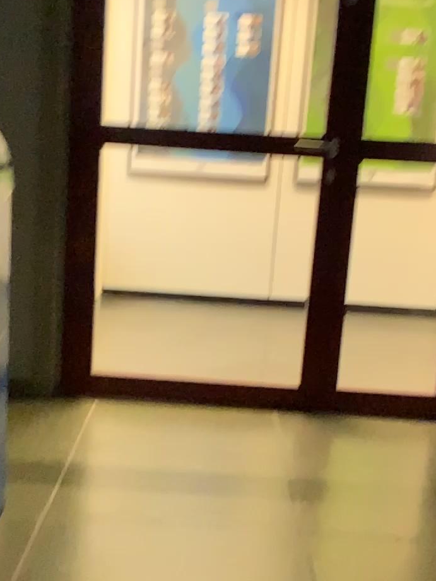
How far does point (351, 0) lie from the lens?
3929 mm

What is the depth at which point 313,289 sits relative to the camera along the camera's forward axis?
406 centimetres

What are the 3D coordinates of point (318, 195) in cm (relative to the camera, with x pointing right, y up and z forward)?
(40, 37, 402)

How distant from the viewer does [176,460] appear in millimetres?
3402

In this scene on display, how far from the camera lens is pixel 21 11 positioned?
3856 millimetres

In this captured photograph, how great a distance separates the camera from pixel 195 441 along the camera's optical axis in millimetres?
3637

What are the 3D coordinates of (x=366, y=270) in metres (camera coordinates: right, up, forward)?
(0.72, 0.09, 4.91)

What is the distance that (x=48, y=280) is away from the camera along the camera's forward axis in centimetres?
407

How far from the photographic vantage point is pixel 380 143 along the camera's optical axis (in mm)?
4050

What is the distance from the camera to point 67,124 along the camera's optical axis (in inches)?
154

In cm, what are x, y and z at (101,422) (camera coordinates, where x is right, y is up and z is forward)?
(-45, -50, 379)

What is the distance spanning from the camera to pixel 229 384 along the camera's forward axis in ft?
13.7
